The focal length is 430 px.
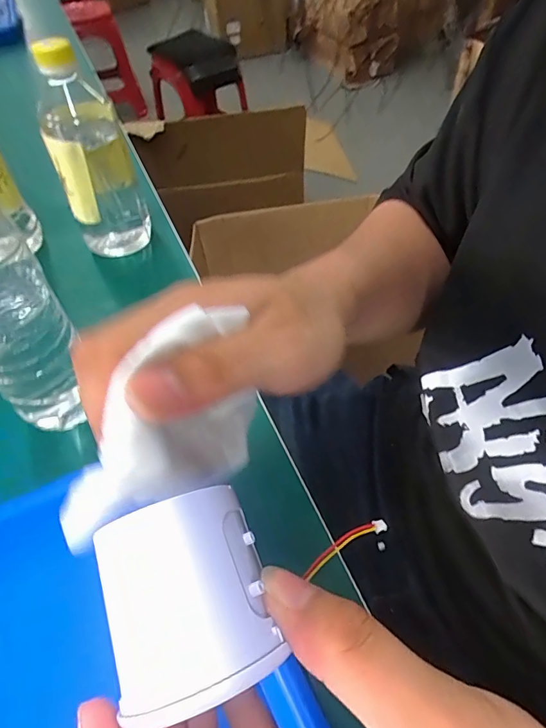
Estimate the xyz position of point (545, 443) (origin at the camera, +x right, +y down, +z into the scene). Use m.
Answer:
(0.169, 0.050, 0.269)

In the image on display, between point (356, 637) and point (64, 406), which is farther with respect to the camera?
point (64, 406)

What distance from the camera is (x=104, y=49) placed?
1892 mm

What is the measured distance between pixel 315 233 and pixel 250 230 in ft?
0.577

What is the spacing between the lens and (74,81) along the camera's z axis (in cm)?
34.8

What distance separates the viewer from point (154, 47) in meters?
1.561

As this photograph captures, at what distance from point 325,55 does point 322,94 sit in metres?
0.194

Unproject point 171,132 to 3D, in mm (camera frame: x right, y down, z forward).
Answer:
(-221, -503, 942)

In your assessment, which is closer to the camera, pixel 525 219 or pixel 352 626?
pixel 352 626

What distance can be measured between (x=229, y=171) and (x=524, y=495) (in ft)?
3.422

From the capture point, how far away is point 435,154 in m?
0.321

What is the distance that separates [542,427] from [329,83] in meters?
2.604

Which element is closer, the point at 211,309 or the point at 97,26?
the point at 211,309

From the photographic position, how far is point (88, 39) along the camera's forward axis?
1694 mm

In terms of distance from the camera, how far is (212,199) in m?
1.189

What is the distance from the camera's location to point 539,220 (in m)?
0.236

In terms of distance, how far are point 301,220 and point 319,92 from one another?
1.692m

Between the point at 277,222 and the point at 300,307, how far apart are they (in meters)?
0.919

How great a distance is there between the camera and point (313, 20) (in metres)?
2.310

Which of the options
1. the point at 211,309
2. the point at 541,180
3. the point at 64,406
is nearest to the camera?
the point at 211,309

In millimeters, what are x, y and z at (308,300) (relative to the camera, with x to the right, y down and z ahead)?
(16, -29, 196)

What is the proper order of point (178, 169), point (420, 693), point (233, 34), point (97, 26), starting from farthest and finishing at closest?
point (233, 34) > point (97, 26) > point (178, 169) > point (420, 693)

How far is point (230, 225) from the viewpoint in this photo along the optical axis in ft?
3.340
